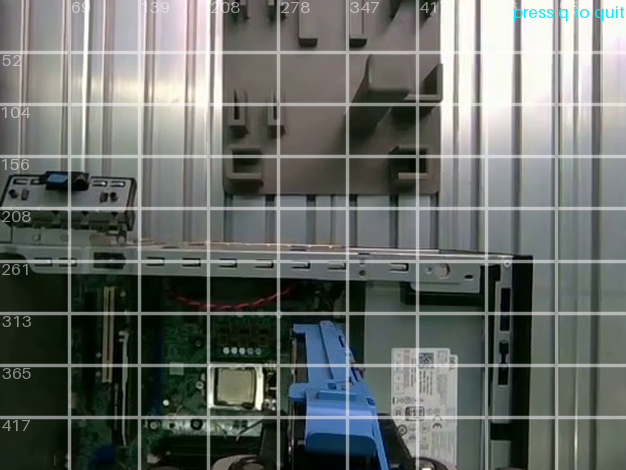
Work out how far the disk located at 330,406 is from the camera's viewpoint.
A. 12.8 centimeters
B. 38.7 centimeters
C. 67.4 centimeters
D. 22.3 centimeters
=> A.
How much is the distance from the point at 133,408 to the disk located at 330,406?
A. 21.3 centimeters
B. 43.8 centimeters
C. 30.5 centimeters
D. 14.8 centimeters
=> C.
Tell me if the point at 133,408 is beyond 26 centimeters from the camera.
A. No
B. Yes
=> B.
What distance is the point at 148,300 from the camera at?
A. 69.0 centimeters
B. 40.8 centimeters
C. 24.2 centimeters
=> B.
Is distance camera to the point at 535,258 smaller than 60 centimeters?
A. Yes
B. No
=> A.
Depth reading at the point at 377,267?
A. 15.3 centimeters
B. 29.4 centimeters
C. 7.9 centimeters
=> B.
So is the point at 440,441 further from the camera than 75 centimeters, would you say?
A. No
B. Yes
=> A.
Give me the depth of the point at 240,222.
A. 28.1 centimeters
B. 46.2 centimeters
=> B.
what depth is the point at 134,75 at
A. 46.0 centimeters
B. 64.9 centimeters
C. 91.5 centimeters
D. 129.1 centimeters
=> A.
